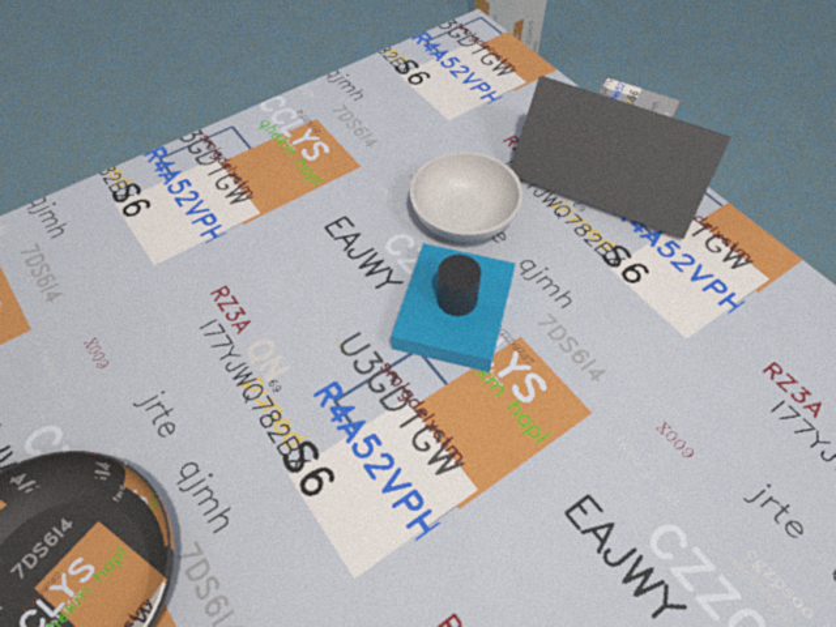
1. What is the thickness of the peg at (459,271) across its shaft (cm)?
3 cm
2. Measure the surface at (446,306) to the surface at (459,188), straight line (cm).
14 cm
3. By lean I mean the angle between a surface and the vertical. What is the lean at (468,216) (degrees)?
90°
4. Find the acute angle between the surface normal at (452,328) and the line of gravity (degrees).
0°
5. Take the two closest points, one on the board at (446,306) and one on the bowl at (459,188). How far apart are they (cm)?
1 cm
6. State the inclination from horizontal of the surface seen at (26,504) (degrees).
35°
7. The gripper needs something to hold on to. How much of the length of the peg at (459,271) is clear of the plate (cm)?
3 cm
